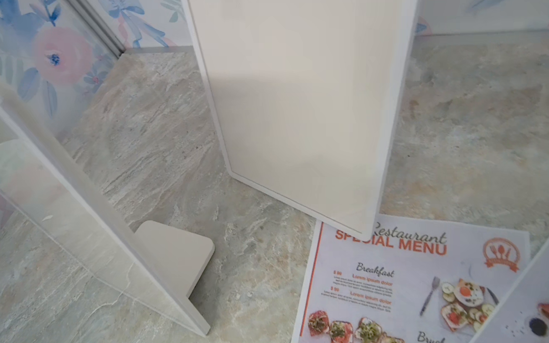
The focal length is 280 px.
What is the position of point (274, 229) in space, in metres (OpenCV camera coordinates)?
(-0.001, 0.076, 0.378)

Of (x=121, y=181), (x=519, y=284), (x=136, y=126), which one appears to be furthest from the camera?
(x=136, y=126)

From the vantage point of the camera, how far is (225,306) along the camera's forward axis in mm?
344

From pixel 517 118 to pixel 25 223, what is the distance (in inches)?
33.69

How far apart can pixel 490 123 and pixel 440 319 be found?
0.759ft

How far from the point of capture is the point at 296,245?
14.00 inches

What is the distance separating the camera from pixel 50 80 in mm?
713

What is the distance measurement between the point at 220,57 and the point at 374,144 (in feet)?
0.611

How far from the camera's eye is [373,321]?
0.285m

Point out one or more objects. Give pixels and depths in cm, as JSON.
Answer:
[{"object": "menus", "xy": [405, 279], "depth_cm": 29.6}]

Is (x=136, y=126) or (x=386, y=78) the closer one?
(x=386, y=78)

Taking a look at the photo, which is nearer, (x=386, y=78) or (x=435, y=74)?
(x=386, y=78)

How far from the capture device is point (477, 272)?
279 mm

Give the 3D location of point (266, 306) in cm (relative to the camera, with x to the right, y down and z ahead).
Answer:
(-1.0, 15.3, 32.8)

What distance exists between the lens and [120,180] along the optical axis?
536 millimetres

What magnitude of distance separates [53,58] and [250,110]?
67.4 centimetres

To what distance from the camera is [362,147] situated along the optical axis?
10.42 inches

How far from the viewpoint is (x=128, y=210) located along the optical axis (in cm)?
48.8
